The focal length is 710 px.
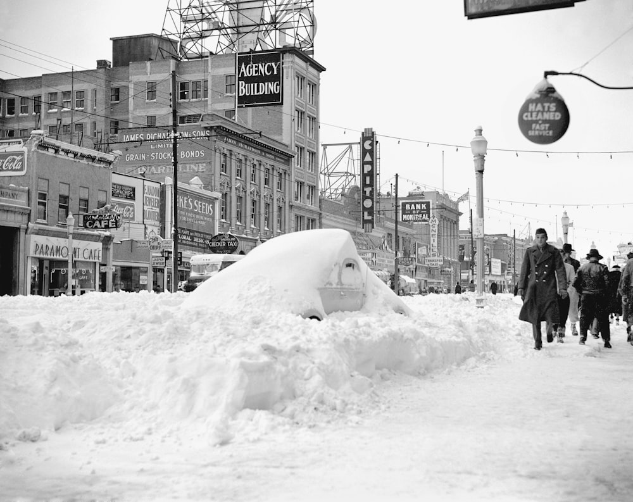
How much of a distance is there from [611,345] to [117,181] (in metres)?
32.9

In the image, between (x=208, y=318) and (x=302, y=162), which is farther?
(x=302, y=162)

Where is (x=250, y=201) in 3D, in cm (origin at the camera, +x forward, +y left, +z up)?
(5391, 501, 374)

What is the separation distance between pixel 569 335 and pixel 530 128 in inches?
370

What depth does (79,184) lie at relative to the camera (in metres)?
37.4

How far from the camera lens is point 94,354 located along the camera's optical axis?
22.2 ft

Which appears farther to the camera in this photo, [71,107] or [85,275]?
[71,107]

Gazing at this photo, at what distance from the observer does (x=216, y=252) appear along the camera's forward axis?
4450 cm

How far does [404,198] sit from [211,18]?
87.7 ft

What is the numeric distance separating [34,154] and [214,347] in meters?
30.8

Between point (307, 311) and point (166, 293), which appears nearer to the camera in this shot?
point (307, 311)

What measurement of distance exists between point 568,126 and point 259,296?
464 centimetres

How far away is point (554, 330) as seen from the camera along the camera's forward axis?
15352 millimetres

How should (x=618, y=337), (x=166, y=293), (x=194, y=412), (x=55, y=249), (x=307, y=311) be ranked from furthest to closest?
(x=55, y=249), (x=166, y=293), (x=618, y=337), (x=307, y=311), (x=194, y=412)

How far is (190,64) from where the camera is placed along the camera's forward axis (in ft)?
185

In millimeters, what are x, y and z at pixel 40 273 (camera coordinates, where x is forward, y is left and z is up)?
(34344, 13323, -1068)

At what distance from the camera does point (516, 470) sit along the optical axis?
4.61 meters

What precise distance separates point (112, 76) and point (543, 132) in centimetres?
5412

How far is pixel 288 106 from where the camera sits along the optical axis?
60.7 m

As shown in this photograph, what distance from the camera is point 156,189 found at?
43.9m

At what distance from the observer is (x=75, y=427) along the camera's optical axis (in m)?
5.69

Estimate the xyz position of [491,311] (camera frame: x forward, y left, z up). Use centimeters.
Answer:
(1936, -476, -165)

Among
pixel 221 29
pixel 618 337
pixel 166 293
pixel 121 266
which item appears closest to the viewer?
pixel 618 337
